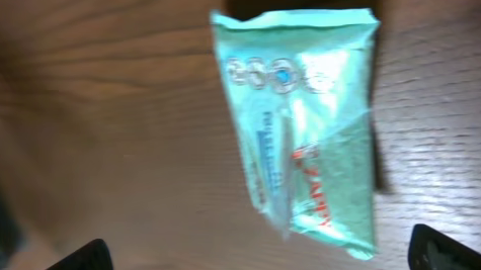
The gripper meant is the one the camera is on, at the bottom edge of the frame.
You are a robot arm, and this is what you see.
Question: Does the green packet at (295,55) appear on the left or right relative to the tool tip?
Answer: right

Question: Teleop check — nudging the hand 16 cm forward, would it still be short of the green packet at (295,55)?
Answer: no

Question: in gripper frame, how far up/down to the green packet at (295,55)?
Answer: up 4.7 cm

